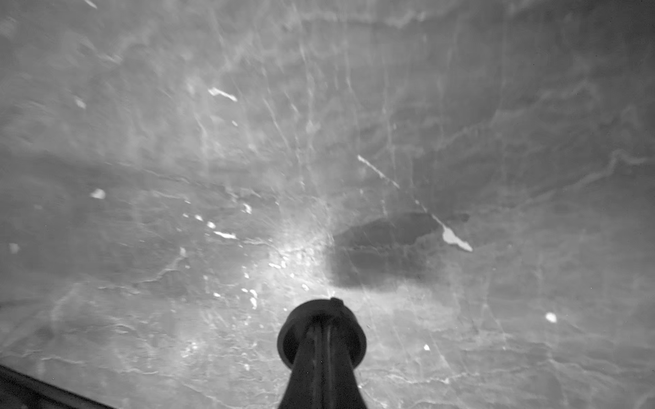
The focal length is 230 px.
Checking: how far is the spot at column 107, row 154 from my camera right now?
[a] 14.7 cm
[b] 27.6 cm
a
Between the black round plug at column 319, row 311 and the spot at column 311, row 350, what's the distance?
1.5 cm.
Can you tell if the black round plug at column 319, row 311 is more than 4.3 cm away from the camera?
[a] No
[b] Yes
b
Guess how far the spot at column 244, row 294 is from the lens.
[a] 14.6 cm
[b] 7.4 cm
a
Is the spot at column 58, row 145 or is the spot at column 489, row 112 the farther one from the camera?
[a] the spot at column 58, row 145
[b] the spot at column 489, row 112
a
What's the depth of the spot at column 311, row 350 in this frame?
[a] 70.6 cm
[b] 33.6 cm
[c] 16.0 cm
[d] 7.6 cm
d
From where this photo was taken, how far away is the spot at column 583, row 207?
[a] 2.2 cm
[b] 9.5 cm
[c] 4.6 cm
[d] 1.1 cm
b
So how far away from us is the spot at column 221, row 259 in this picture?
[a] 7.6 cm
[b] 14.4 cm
b
